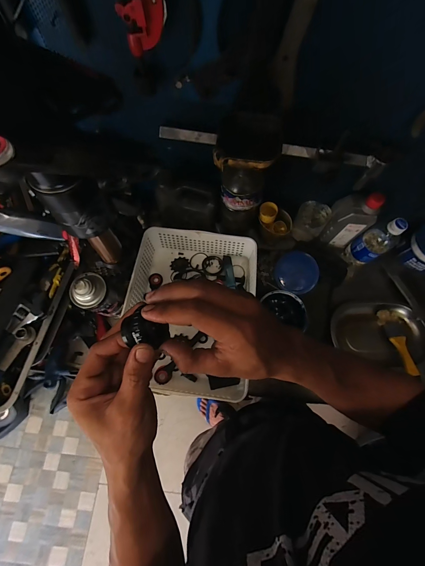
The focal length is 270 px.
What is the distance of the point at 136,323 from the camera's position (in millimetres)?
240

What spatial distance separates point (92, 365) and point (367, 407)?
0.311 m

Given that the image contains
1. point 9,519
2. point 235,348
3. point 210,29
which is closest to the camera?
point 235,348

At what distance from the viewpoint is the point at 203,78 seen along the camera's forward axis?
366mm

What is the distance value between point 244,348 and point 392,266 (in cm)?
61.4

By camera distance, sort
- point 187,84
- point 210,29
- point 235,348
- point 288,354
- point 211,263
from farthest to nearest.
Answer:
point 211,263
point 187,84
point 210,29
point 288,354
point 235,348

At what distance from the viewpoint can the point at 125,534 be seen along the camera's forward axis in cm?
26.5

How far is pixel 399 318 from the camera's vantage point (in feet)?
2.010

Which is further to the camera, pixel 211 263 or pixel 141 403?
pixel 211 263

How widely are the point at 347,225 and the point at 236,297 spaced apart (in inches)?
18.42

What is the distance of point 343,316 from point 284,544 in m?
0.505

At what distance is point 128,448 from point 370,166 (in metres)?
0.547

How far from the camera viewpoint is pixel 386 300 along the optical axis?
0.632 m

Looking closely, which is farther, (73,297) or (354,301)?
(354,301)

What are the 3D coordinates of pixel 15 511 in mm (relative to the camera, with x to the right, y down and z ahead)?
(-855, 996, 1160)

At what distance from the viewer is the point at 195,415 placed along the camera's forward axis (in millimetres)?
1260

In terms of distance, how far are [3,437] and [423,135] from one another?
1.809m

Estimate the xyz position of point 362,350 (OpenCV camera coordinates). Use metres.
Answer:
(0.337, 0.152, 0.599)

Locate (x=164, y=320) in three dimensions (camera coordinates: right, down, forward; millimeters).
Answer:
(-40, 31, 224)

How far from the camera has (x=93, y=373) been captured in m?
0.246

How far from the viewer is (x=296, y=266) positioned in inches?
24.68

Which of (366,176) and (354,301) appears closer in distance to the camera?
(366,176)

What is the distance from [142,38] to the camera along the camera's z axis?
32.6cm
